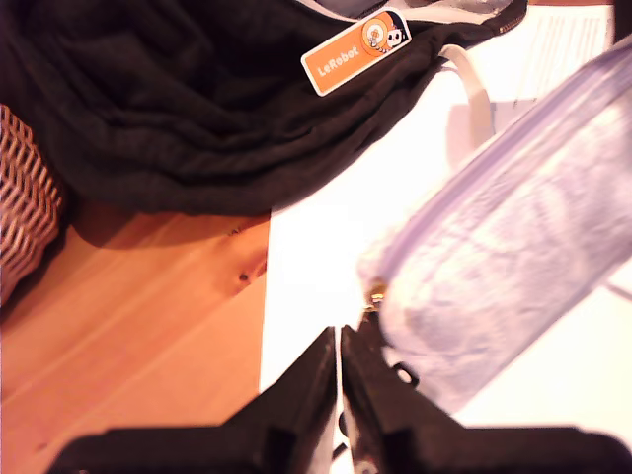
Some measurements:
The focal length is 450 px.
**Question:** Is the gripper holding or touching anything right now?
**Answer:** The black gripper's tips are right by the zipper end of a pale purple pouch, but it's hard to tell whether they are gripping it.

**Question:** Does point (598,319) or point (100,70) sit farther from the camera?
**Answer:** point (100,70)

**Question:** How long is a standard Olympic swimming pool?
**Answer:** An Olympic swimming pool is 50 metres long.

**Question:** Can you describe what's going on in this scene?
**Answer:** A black gripper reaches over a wooden surface partly covered by something white. A pale lavender zippered pouch is near its tips, and a dark piece of fabric with a bright label lies behind. Part of a woven item shows at the left edge.

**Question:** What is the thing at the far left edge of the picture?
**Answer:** A woven, basket-like item

